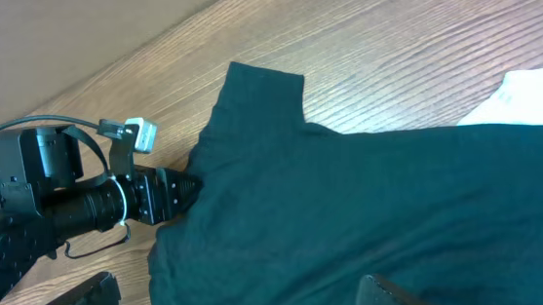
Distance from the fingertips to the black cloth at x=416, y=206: 35cm.
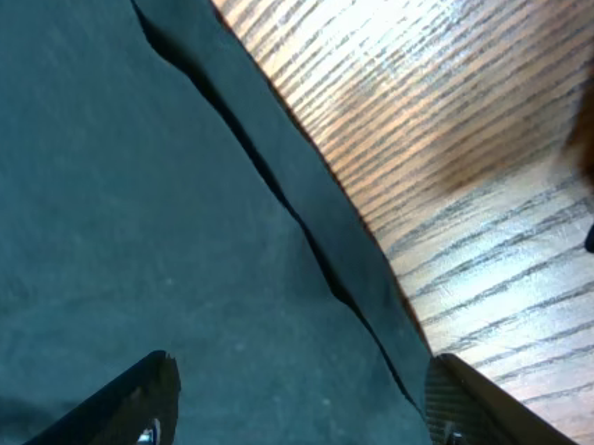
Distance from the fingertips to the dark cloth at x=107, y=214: 11cm.
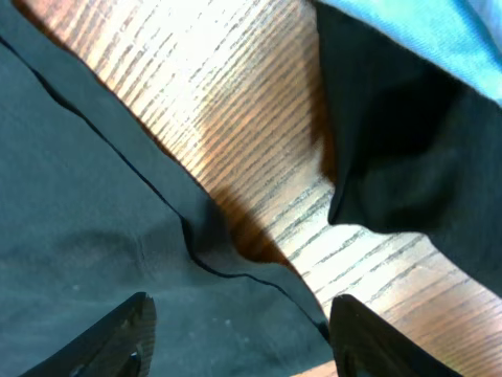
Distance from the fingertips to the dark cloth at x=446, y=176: 7cm.
